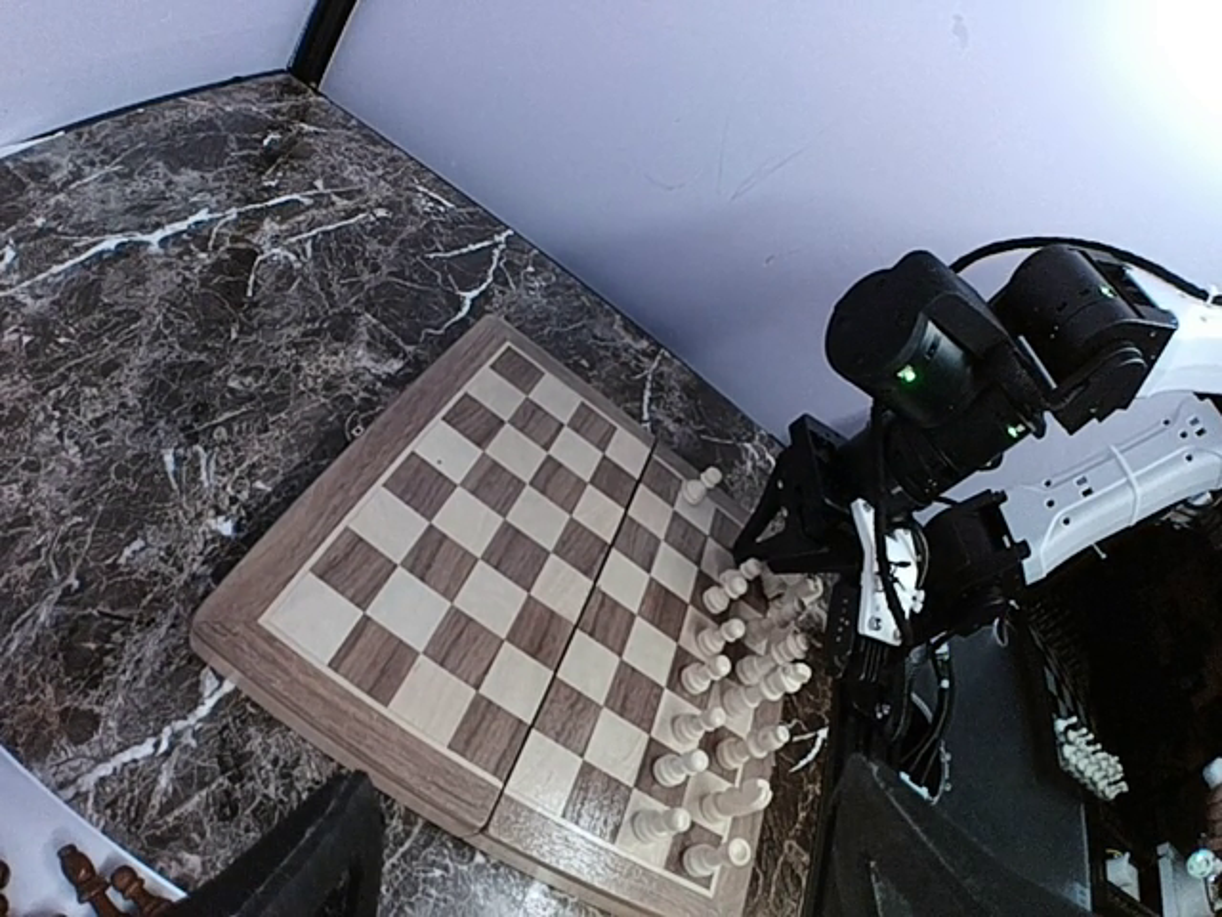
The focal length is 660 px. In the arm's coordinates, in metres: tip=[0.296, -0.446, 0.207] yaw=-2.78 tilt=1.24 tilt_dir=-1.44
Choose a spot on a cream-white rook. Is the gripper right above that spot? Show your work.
Cream-white rook: pixel (701, 860)
Spot straight below the gripper: (344, 881)
Error right in the image ≈ 0.159 m
Error up in the image ≈ 0.024 m
Image right, in the arm's axes = (cos(yaw), sin(yaw)) = (cos(-2.78), sin(-2.78)) = (-0.935, -0.354)
Image up, in the arm's axes = (-sin(yaw), cos(yaw)) = (0.354, -0.935)
Move = error right × image right + error up × image up = 0.159 × (-0.935, -0.354) + 0.024 × (0.354, -0.935) = (-0.140, -0.079) m
New position = tip + move = (0.296, -0.446) + (-0.140, -0.079) = (0.156, -0.525) m
Distance to move = √((-0.140)² + (-0.079)²) = 0.161 m
Lined up (within 0.02 m)? 0.161 ≥ 0.02, so no
